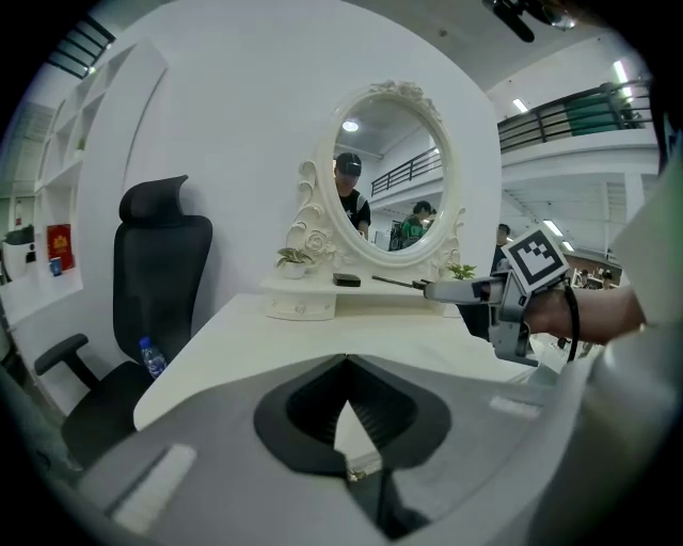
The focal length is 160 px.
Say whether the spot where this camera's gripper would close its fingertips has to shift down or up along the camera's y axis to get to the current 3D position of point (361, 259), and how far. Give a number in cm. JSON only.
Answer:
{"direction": "up", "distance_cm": 10.1}

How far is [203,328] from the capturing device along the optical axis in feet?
0.88

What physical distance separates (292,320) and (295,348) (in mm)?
104

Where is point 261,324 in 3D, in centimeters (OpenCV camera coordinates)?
(-18.2, 11.4, 33.7)

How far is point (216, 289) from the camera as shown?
507 mm

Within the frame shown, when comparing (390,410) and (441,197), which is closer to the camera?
(390,410)

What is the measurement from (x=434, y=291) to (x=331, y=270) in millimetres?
327

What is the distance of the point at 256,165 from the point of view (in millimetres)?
440

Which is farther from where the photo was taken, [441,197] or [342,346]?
[441,197]

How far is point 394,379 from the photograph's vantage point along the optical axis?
7.0 centimetres

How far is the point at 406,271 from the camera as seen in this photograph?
549 millimetres

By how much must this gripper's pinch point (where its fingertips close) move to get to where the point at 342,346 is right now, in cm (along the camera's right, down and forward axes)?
(-0.8, 9.0, 19.9)

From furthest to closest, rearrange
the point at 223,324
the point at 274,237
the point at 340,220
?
the point at 274,237
the point at 340,220
the point at 223,324

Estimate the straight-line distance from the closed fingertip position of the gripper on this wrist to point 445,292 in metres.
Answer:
0.17

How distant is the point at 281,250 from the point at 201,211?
38.3cm

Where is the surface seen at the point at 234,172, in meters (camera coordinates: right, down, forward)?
(-0.364, -0.347, 0.431)

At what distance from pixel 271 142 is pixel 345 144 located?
247 millimetres

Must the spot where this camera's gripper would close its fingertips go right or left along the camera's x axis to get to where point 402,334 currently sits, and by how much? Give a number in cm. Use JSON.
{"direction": "right", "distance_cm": 14.3}

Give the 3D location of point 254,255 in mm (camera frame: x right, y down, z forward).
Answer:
(-298, -66, 508)

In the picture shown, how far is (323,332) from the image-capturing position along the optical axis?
351 mm

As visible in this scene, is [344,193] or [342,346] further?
[344,193]

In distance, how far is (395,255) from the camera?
0.51m

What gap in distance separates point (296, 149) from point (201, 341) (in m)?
0.59

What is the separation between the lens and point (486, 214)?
57.8 centimetres

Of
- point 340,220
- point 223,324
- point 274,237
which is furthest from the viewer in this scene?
point 274,237

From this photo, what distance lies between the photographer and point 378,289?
417 mm

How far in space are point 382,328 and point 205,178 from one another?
2.467 ft
